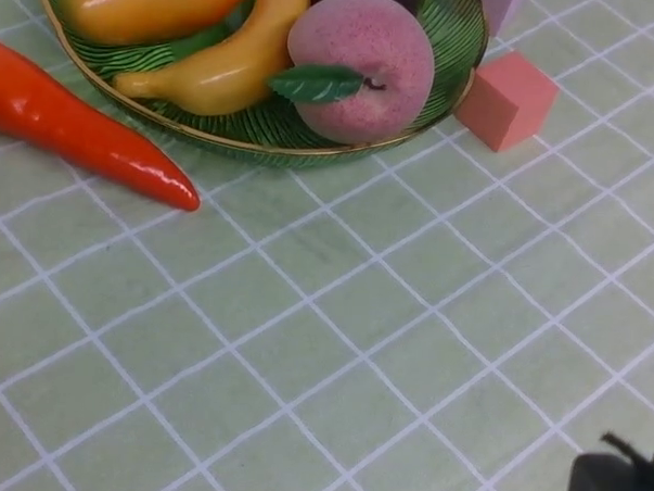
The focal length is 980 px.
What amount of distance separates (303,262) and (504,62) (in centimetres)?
18.1

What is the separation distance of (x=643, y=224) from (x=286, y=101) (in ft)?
0.703

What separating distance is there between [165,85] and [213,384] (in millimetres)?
163

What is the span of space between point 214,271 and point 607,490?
0.382m

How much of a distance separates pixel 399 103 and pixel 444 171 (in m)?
0.077

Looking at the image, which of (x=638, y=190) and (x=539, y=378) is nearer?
(x=539, y=378)

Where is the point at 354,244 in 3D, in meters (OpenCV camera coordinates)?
(0.014, 0.000, 0.512)

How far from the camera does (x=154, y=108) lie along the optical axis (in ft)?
1.684

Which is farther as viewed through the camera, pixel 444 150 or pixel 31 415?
pixel 444 150

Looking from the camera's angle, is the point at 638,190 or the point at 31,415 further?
the point at 638,190

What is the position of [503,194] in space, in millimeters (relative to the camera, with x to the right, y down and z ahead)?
(99, -28, 564)

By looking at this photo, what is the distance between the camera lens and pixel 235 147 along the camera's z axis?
0.481 metres

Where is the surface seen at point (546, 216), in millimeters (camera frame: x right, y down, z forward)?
(122, -16, 560)

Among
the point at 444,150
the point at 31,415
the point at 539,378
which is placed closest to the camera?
the point at 31,415

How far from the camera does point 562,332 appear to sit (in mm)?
504

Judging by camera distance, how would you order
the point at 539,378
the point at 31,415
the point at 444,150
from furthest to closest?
the point at 444,150
the point at 539,378
the point at 31,415

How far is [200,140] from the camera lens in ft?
1.624

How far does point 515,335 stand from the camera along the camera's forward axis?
0.496m

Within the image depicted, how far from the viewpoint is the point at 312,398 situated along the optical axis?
441 mm

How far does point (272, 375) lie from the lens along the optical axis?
444mm

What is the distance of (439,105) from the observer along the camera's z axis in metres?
0.540

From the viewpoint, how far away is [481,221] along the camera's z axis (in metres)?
0.547

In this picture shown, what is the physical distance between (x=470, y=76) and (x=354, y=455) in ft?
0.761
